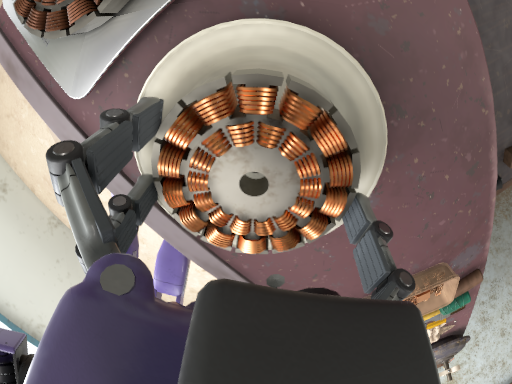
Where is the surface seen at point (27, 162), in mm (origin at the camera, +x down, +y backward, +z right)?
(-215, -1247, -1663)

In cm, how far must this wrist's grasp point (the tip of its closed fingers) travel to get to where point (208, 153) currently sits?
3.5

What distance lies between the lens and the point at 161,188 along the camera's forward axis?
0.15 meters

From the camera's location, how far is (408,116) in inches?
6.86

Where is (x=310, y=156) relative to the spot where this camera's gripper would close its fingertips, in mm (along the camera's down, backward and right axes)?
(-12, 19, 30)

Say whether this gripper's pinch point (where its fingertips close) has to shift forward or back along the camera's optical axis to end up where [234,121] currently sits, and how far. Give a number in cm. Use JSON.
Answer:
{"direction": "back", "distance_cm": 2.9}

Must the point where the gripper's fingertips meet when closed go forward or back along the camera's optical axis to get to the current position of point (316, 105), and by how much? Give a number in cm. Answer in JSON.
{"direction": "back", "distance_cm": 3.7}

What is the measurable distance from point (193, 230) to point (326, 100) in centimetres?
12.1

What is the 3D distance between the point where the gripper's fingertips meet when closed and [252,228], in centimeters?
3.7

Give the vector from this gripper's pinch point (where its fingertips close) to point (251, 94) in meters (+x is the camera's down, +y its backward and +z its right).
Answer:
(-0.038, 0.042, -0.002)

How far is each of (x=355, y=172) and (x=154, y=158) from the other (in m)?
0.12

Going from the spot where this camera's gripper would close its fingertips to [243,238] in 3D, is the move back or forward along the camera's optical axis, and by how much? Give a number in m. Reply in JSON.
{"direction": "forward", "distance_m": 0.019}

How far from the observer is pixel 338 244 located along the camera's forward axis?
0.27 m

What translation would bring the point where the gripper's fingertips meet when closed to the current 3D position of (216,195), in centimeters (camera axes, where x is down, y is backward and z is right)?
(1.0, 0.0, -2.5)

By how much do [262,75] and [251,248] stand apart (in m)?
0.12

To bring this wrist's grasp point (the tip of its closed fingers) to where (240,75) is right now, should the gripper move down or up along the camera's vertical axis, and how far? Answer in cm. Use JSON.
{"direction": "up", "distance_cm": 4.8}

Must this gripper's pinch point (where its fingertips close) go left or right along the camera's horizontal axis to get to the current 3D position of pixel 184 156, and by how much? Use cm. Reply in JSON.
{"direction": "left", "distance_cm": 4.3}

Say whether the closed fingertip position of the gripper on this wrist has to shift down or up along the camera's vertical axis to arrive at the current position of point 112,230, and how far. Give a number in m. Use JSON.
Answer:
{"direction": "down", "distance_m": 0.017}

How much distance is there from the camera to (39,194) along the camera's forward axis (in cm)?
142.2

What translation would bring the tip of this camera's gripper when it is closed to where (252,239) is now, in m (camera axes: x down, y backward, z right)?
(0.042, -0.022, -0.003)
